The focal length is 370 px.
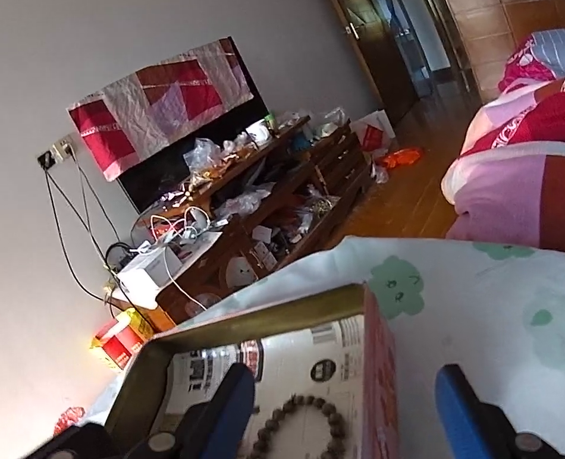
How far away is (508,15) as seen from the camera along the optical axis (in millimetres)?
1938

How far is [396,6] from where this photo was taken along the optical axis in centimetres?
342.8

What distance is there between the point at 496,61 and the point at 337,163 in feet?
5.446

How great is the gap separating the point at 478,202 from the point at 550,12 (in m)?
2.568

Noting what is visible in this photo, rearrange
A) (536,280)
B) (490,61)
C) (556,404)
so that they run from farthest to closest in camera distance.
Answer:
(490,61) → (536,280) → (556,404)

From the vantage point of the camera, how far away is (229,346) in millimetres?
278

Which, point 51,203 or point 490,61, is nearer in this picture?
point 51,203

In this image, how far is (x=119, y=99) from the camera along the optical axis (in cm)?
132.2

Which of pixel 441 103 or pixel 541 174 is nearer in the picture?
pixel 541 174

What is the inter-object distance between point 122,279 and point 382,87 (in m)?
2.642

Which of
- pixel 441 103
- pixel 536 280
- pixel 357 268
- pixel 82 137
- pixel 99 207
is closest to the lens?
pixel 536 280

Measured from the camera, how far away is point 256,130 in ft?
4.957

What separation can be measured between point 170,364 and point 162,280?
83.8 centimetres

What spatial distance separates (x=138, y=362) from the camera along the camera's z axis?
27.0cm

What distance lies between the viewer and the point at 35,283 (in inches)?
47.09

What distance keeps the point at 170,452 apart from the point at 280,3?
274.4 centimetres

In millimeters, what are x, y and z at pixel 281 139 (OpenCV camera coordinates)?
(-11, -383, 1522)

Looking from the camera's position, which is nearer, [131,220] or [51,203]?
[51,203]

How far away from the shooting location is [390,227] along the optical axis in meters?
1.585

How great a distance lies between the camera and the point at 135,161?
1.364m

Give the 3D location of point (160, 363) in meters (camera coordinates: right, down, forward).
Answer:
(-0.110, 0.112, 0.289)

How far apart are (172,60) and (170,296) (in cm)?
107.2

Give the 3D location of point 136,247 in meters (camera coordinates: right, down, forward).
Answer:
(-0.629, 0.062, 1.477)
